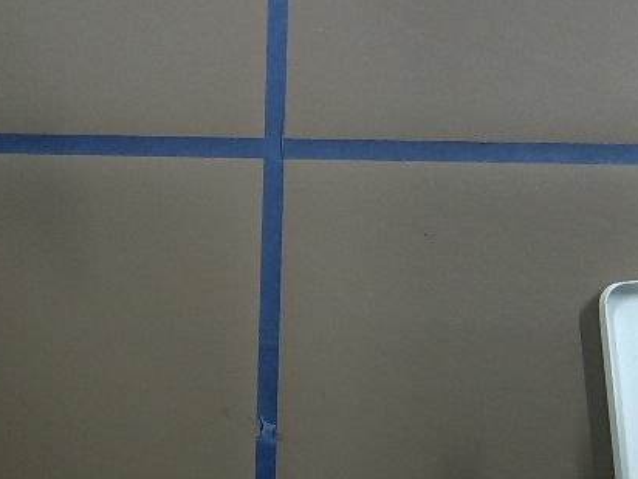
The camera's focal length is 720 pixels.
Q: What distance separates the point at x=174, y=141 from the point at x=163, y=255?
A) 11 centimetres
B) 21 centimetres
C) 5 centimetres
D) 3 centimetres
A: C
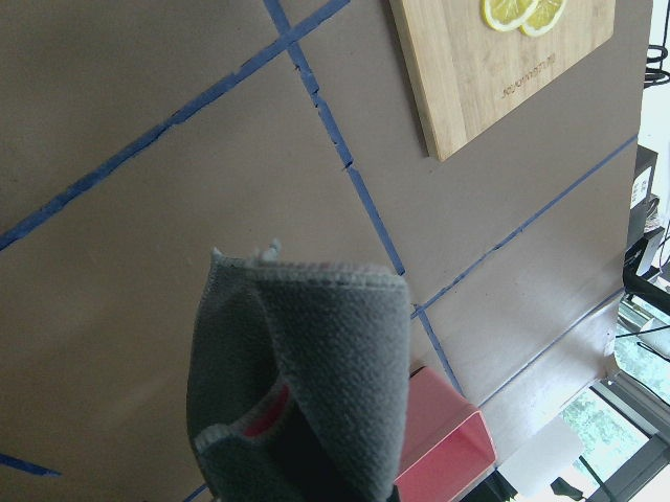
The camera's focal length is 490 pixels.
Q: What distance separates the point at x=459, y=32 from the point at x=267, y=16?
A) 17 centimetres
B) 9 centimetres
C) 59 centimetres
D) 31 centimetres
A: A
